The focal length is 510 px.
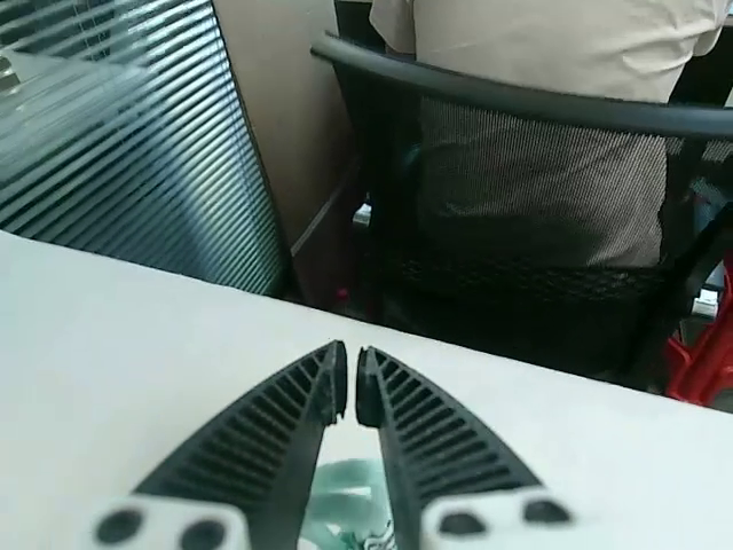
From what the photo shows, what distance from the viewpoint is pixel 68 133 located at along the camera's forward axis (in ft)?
2.478

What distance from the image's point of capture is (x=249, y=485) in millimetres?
89

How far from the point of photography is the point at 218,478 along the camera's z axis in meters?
0.089

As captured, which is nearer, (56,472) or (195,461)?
(195,461)

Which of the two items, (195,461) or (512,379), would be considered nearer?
(195,461)

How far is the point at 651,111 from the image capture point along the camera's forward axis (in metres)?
0.417

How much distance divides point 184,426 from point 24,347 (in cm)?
18.4

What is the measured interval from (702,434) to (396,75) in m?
0.392

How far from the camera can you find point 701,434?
0.408 m

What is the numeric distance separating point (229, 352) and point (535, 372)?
0.268 m

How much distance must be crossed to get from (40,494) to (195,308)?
189mm

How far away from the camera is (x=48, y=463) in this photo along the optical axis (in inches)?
15.42

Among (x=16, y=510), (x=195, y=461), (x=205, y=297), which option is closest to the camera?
(x=195, y=461)

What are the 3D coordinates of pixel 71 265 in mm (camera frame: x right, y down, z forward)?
(-319, -11, 540)

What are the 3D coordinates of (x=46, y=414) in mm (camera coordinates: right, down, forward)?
(-269, 113, 421)

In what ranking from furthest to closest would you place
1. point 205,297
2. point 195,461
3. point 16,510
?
point 205,297, point 16,510, point 195,461

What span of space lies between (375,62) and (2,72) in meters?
0.523

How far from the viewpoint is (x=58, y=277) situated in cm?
52.8

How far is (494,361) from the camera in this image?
45.2 cm

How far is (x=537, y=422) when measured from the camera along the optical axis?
0.413 m

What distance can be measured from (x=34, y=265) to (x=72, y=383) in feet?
0.572

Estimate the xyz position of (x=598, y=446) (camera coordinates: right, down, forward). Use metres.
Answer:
(0.171, 0.132, 0.401)
